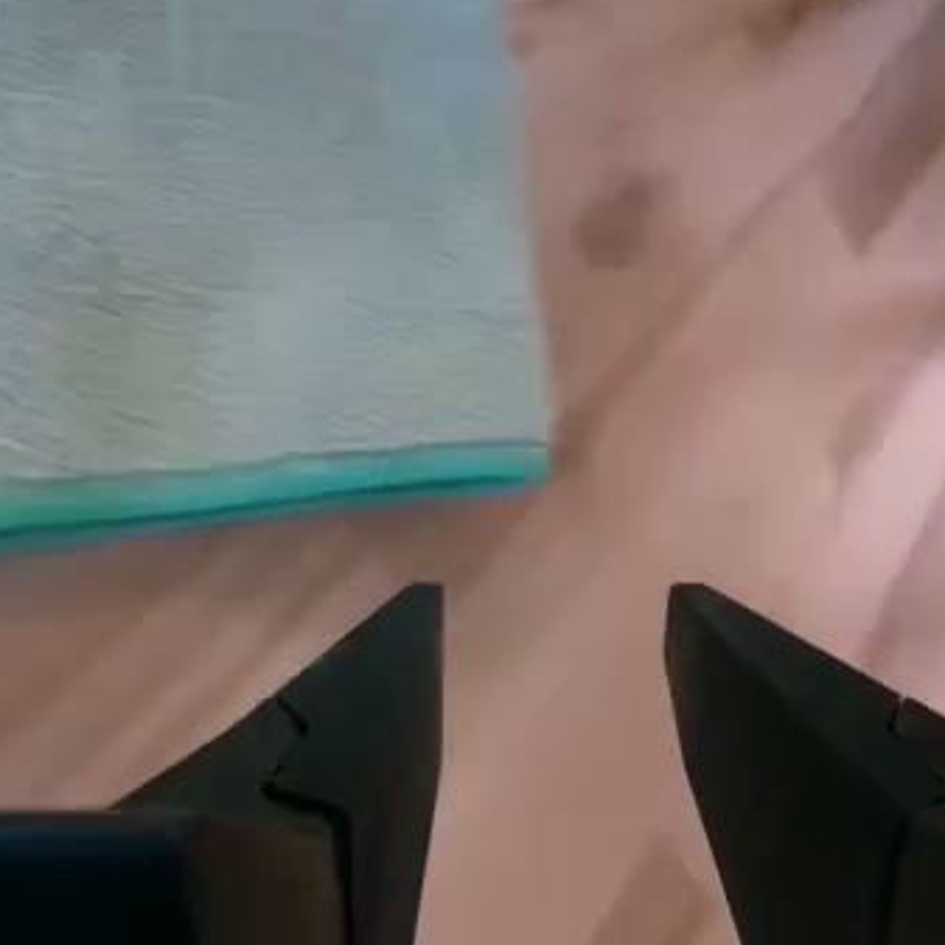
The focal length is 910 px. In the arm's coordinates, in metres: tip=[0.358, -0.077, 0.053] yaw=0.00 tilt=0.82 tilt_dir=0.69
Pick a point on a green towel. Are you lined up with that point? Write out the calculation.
Green towel: at (60, 262)
Where the gripper would land if lowered vertically: (297, 618)
Error right in the image: about -0.043 m
Error up in the image: about 0.056 m
Image right, in the arm's axes = (cos(yaw), sin(yaw)) = (cos(0.00), sin(0.00)) = (1.000, 0.000)
Image up, in the arm's axes = (-sin(yaw), cos(yaw)) = (0.000, 1.000)
Move = error right * image right + error up * image up = -0.043 * (1.000, 0.000) + 0.056 * (0.000, 1.000) = (-0.043, 0.056) m
Goal = tip + move = (0.358, -0.077) + (-0.043, 0.056) = (0.315, -0.021) m
Distance to move = sqrt((-0.043)^2 + 0.056^2) = 0.071 m
Lined up (within 0.02 m)? 0.071 >= 0.02, so no
